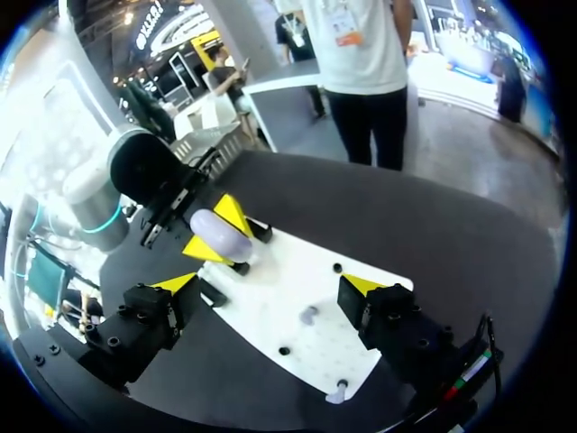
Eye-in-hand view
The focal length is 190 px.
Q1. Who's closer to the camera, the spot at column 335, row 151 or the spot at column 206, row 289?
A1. spot at column 206, row 289

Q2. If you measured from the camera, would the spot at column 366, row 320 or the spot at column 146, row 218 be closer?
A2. spot at column 366, row 320

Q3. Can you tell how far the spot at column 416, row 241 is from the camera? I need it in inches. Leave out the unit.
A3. 7.9

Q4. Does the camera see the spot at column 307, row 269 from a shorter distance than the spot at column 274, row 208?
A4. Yes

